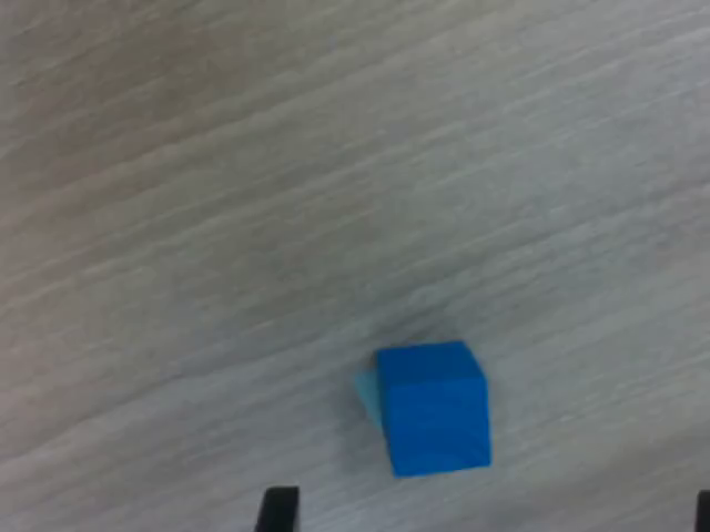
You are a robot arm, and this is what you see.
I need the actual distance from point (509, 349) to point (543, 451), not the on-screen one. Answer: 3.5 cm
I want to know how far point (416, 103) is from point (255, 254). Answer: 5.7 cm
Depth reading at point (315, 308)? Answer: 18.5 cm
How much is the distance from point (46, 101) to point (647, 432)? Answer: 18.8 cm
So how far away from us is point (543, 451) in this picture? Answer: 20.3 cm
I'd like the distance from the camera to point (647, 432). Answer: 20.3 cm
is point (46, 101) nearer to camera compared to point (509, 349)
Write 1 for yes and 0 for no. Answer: 1
